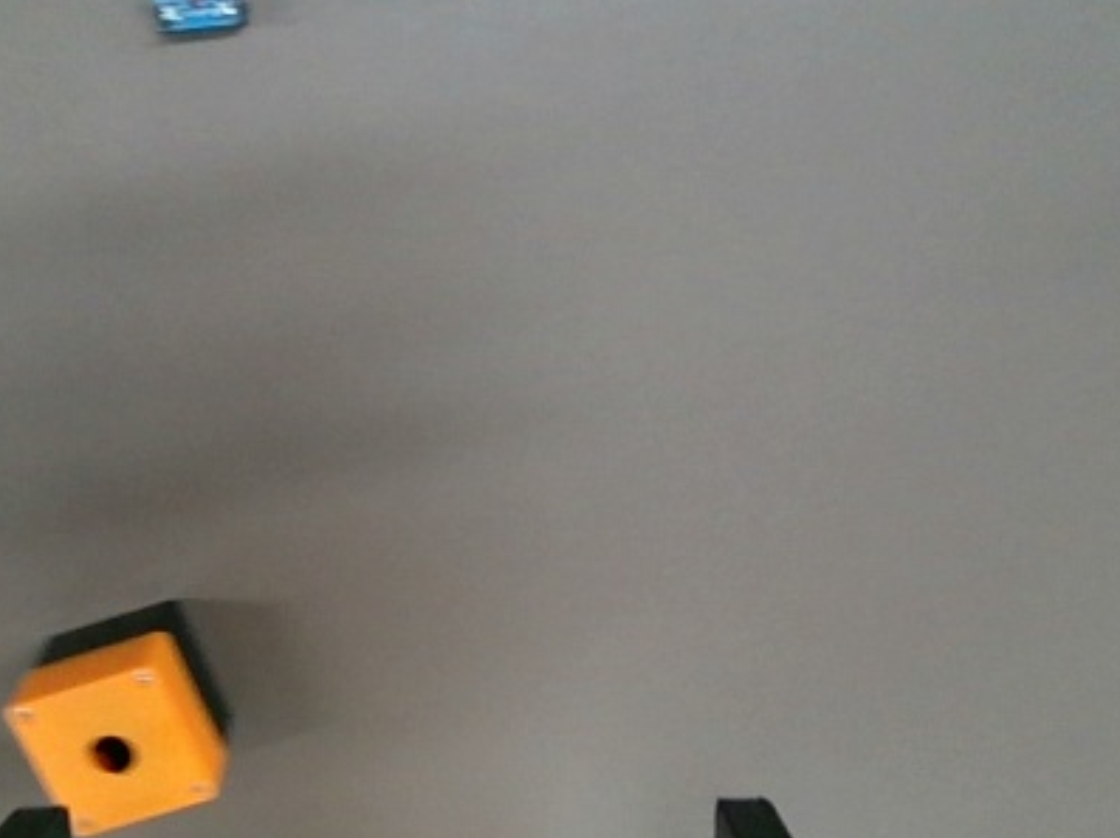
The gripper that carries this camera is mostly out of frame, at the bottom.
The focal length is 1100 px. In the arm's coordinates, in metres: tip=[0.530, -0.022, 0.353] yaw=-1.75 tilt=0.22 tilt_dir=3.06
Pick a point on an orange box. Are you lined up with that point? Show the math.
Orange box: pixel (117, 718)
Spot straight below the gripper: (415, 299)
Error right in the picture ≈ -0.141 m
Error up in the picture ≈ -0.176 m
Picture right, in the arm's axes = (cos(yaw), sin(yaw)) = (cos(-1.75), sin(-1.75)) = (-0.178, -0.984)
Picture up, in the arm's axes = (-sin(yaw), cos(yaw)) = (0.984, -0.178)
Move = error right × picture right + error up × picture up = -0.141 × (-0.178, -0.984) + (-0.176) × (0.984, -0.178) = (-0.148, 0.170) m
Target = tip + move = (0.530, -0.022) + (-0.148, 0.170) = (0.382, 0.148) m
Length of the move = √((-0.148)² + 0.170²) = 0.225 m
Lined up (within 0.02 m)? 0.225 ≥ 0.02, so no
